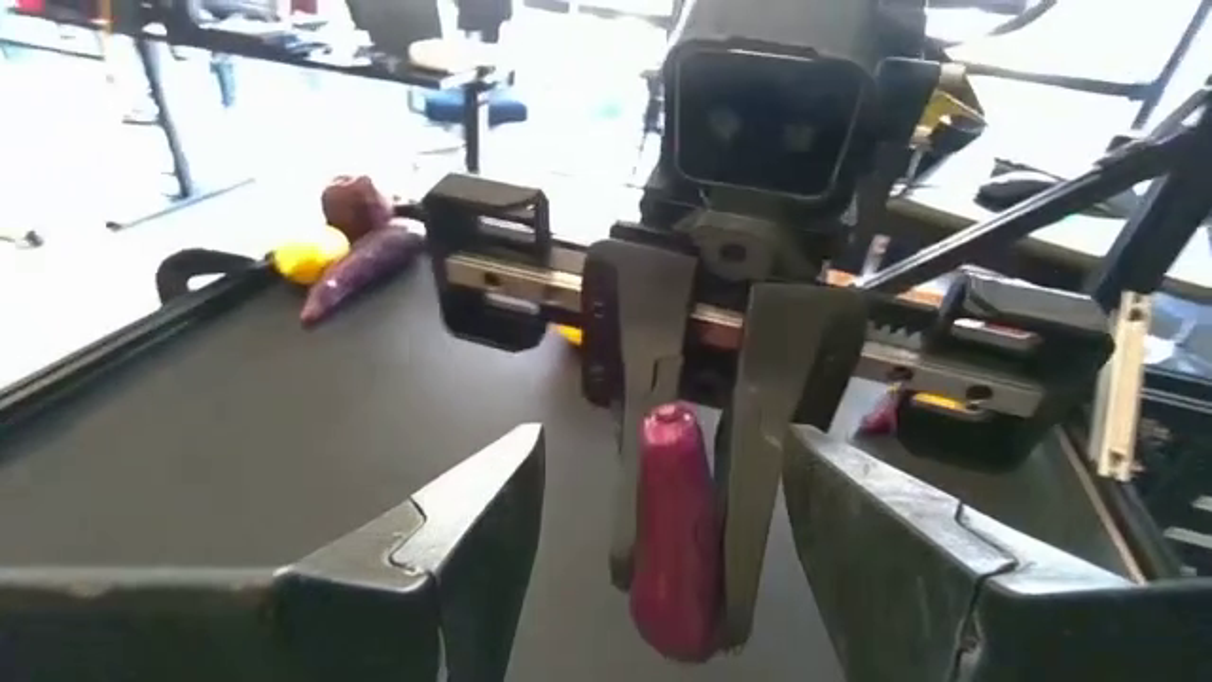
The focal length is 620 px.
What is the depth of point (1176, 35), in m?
2.664
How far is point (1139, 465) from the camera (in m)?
0.560
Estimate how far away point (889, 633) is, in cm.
7.2
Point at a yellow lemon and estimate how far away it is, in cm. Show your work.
Position in the image: (305, 256)
Edge pixels: (278, 271), (349, 243)
Span in pixels = √((349 - 278)² + (271 - 243)²) = 76 px
Real span ≈ 6.5 cm
Distance from the camera = focal length × real span / span in pixels = 620 × 6.5 / 76 = 53.0 cm
